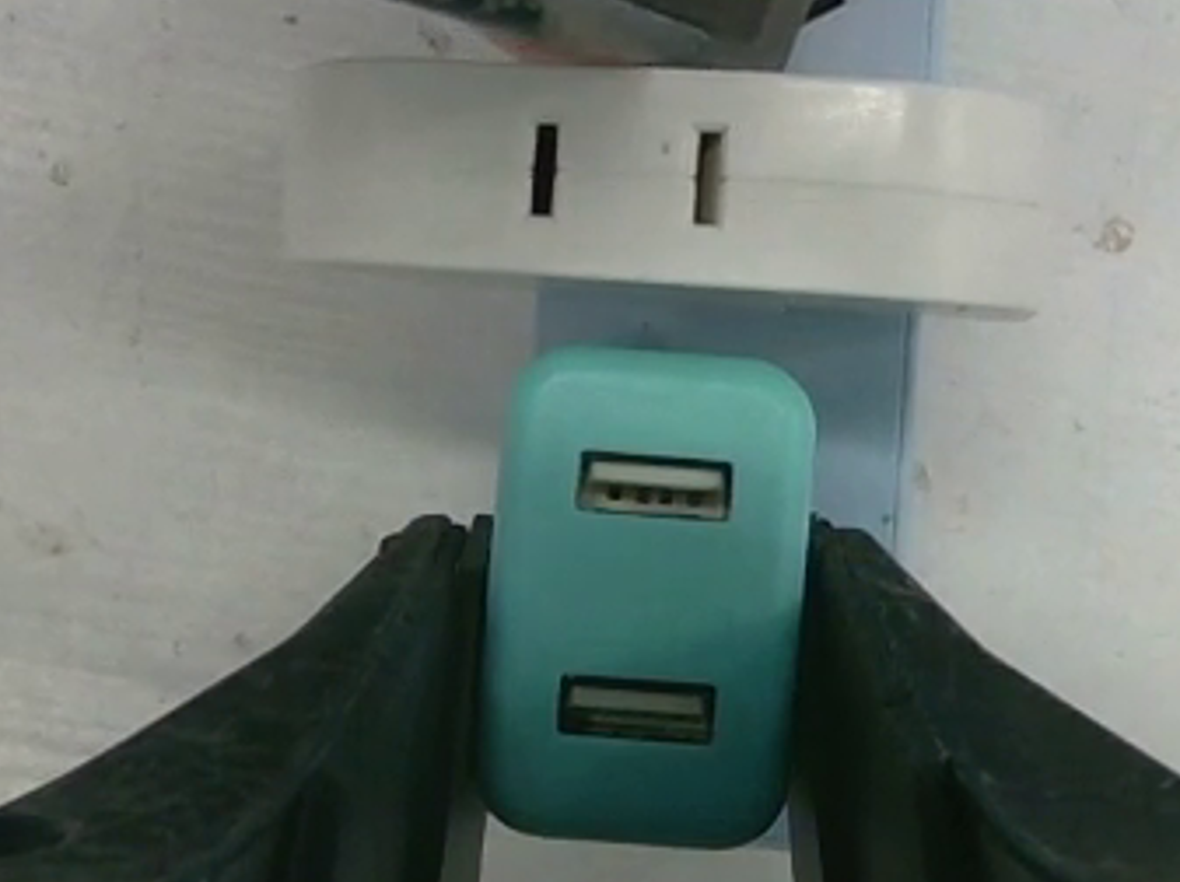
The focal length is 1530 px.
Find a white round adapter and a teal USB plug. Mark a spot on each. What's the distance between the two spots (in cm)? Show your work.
White round adapter: pixel (540, 173), depth ≈ 13.1 cm
Teal USB plug: pixel (653, 498), depth ≈ 12.7 cm
Gap in the image plane ≈ 2.9 cm
Depth gap = 13.1 − 12.7 = 0.4 cm
Straight-line distance = √(gap in the image plane² + depth gap²) = √(2.9² + 0.4²) = 2.9 cm
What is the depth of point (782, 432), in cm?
12.7
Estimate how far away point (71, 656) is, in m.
0.192
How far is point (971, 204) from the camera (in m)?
0.131
